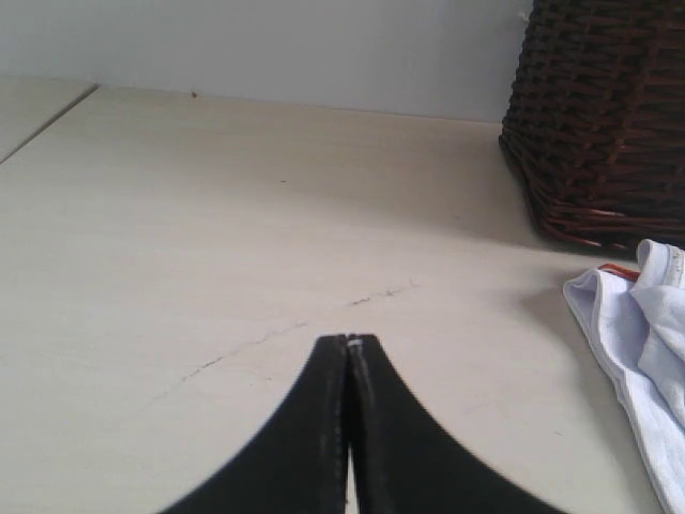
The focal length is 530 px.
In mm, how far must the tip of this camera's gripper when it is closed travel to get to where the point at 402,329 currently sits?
249

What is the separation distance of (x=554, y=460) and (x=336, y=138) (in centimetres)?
40.4

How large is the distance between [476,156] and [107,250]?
0.384 m

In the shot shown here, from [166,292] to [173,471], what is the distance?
0.456 feet

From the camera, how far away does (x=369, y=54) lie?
2.063 feet

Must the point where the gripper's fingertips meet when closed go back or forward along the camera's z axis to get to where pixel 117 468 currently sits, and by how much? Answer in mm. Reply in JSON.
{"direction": "forward", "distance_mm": 153}

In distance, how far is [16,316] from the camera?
35.3cm

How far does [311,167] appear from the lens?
0.543 meters

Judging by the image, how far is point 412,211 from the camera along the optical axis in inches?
19.07

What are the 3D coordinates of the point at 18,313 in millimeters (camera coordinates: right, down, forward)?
(-215, 53, 355)

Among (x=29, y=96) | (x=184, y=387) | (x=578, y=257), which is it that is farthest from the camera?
(x=29, y=96)

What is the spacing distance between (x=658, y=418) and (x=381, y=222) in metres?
0.247

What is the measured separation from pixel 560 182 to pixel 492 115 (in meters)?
0.250

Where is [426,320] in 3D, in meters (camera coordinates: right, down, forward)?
(0.061, 0.062, 0.371)

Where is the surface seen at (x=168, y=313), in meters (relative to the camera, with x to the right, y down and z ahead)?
(-0.118, 0.055, 0.363)

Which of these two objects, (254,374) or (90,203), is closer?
(254,374)

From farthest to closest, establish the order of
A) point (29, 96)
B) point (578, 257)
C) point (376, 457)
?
1. point (29, 96)
2. point (578, 257)
3. point (376, 457)

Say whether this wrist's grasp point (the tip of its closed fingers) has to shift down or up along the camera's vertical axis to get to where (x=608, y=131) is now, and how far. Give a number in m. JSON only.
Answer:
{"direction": "up", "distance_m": 0.106}

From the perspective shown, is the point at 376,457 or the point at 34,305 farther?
the point at 34,305

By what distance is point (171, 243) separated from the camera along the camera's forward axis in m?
0.426

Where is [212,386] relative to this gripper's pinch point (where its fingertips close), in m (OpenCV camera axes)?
(-0.078, 0.060, 0.197)

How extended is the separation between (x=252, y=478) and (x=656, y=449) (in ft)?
1.001

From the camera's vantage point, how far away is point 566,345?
360 mm

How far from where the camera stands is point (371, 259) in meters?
0.424

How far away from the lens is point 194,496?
0.062 m

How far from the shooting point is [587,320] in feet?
1.212

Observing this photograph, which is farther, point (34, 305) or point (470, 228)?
point (470, 228)
